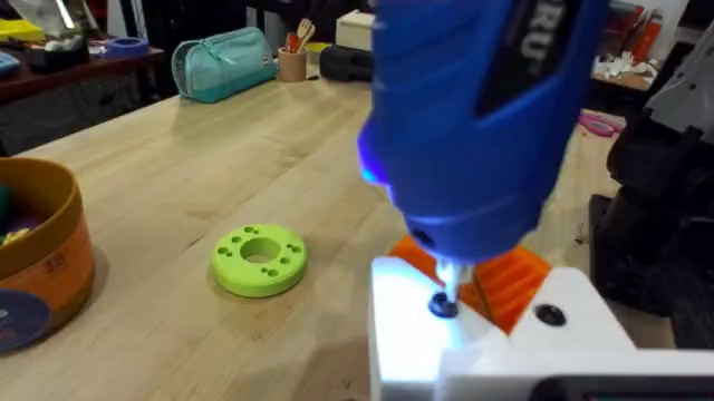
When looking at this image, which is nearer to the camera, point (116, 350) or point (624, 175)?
point (116, 350)

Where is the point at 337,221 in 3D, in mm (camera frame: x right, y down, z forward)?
(-19, 19, 466)

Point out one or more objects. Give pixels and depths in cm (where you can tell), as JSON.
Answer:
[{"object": "orange-brown bucket", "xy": [40, 251], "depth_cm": 28.0}, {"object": "dark screw", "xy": [444, 304]}, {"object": "teal pouch", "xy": [223, 61], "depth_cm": 72.5}, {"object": "screwdriver", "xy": [480, 124], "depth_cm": 9.5}]

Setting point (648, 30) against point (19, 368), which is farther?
point (648, 30)

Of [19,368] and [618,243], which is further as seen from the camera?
[618,243]

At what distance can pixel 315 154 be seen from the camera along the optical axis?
0.595 m

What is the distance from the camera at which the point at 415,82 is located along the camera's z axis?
0.316 ft

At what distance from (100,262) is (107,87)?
3.196 meters

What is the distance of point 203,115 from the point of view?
676 millimetres

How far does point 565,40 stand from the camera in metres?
0.089

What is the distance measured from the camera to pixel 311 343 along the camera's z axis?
1.077 ft

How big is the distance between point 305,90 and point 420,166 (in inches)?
29.37

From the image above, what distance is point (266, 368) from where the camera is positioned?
30.7 cm

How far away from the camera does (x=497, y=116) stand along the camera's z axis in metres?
0.094

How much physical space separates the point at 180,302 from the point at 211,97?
47.2 cm

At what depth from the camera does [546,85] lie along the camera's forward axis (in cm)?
9.1

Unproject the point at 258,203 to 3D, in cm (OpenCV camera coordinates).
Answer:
(-11.4, -0.2, 48.3)

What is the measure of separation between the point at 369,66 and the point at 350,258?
0.554 m
